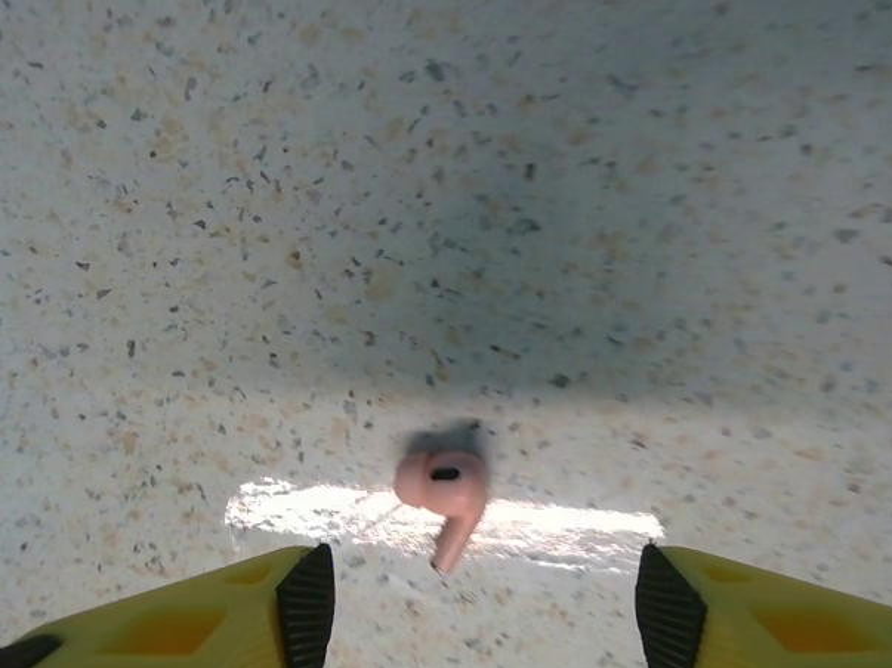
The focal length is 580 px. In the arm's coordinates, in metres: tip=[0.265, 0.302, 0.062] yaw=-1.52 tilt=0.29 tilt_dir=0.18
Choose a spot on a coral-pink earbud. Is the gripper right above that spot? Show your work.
Coral-pink earbud: pixel (444, 488)
Spot straight below the gripper: (490, 480)
Offset right in the picture ≈ -0.010 m
Offset up in the picture ≈ 0.001 m
Picture right, in the arm's axes = (cos(yaw), sin(yaw)) = (cos(-1.52), sin(-1.52)) = (0.051, -0.999)
Picture up, in the arm's axes = (-sin(yaw), cos(yaw)) = (0.999, 0.051)
Move = offset right × picture right + offset up × picture up = -0.010 × (0.051, -0.999) + 0.001 × (0.999, 0.051) = (0.000, 0.010) m
New position = tip + move = (0.265, 0.302) + (0.000, 0.010) = (0.265, 0.312) m
Length of the move = √(0.000² + 0.010²) = 0.010 m
Lined up (within 0.02 m)? 0.010 < 0.02, so yes
